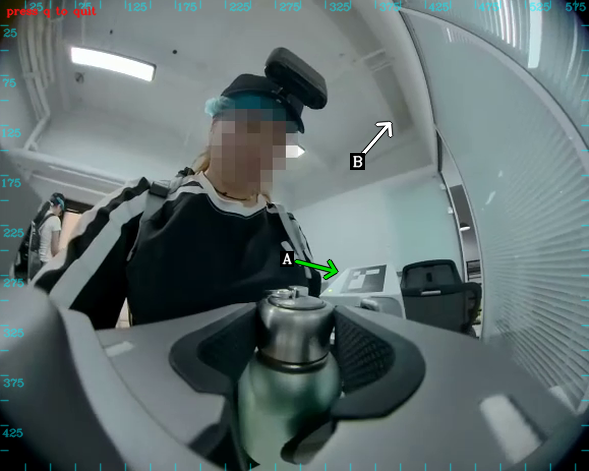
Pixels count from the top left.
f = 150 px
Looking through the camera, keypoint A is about 8.8 ft away.
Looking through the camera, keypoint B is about 6.6 ft away.
